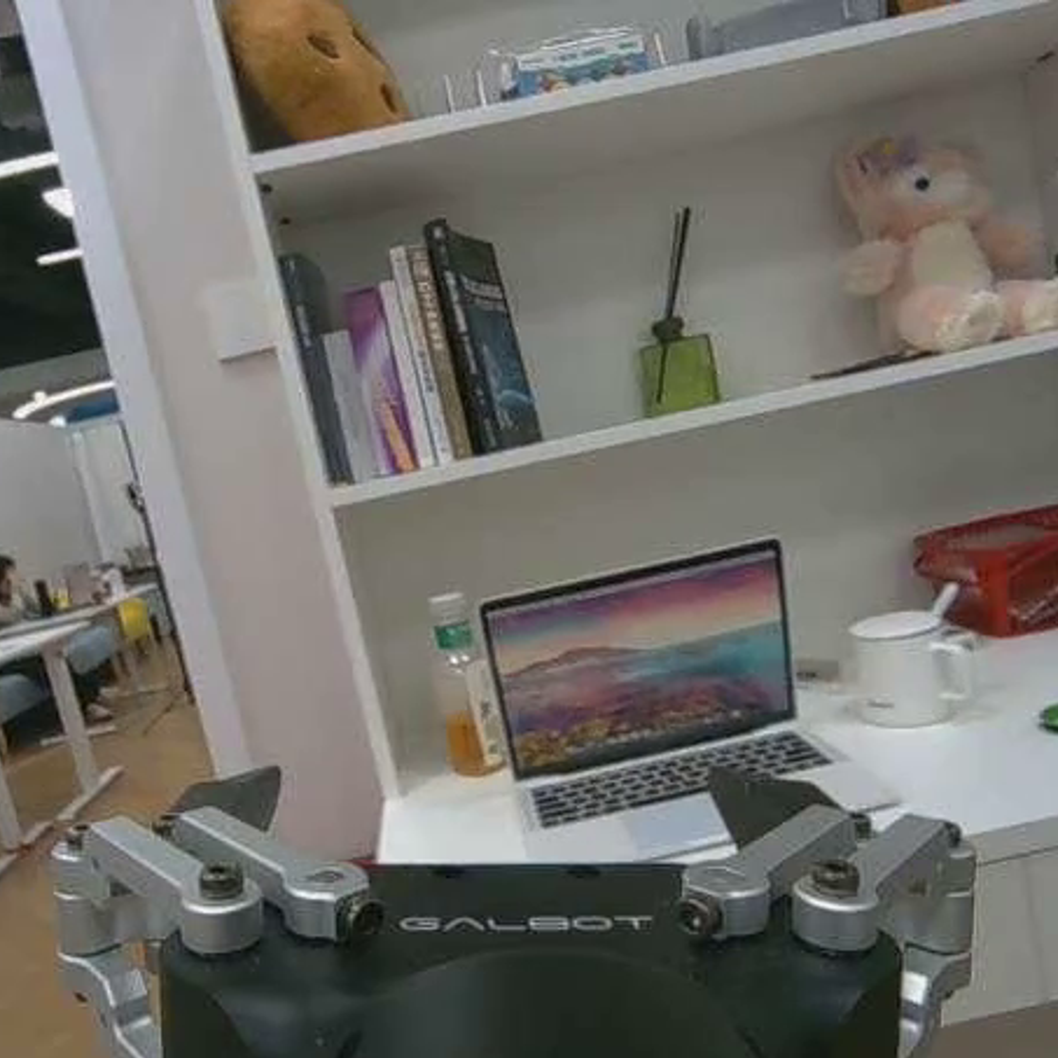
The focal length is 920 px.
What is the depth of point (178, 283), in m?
1.150
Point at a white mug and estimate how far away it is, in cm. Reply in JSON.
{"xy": [916, 676], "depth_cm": 86.4}
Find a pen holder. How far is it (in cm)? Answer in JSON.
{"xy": [692, 386], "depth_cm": 113.9}
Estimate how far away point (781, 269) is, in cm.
115.8
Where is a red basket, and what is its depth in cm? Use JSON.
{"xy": [1031, 571], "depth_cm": 104.1}
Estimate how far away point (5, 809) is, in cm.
331.4
